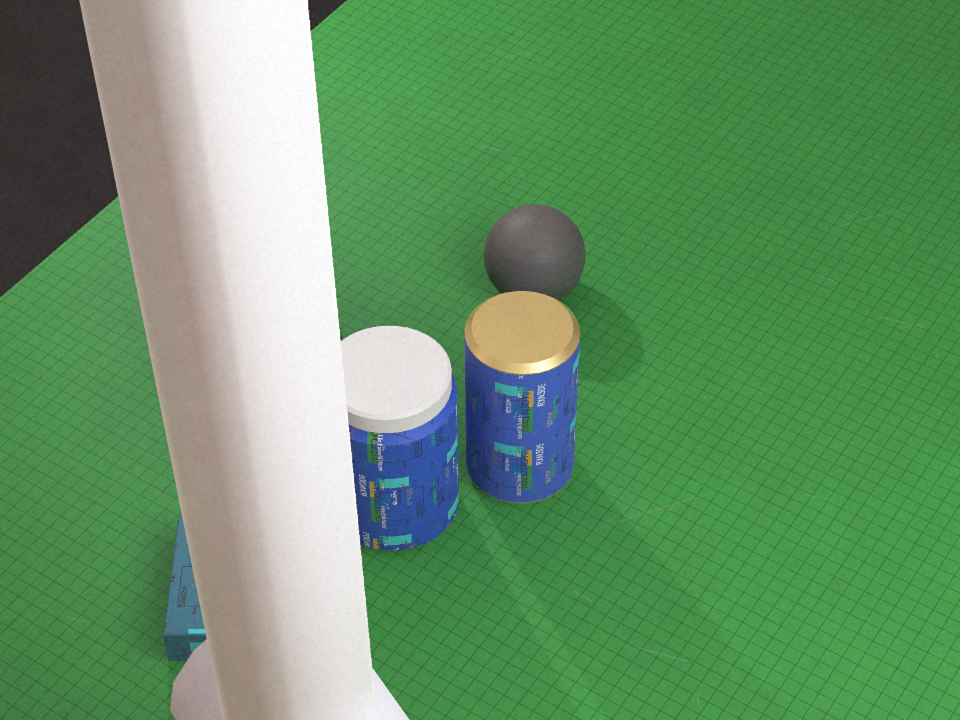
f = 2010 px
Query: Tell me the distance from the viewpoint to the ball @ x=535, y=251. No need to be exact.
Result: The depth is 128 centimeters.
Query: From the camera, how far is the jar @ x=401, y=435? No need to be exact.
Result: About 111 centimeters.
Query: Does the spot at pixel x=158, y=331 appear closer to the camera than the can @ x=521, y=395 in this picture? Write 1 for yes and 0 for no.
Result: 1
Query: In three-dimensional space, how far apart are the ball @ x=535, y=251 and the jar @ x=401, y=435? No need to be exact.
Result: I get 22 centimeters.
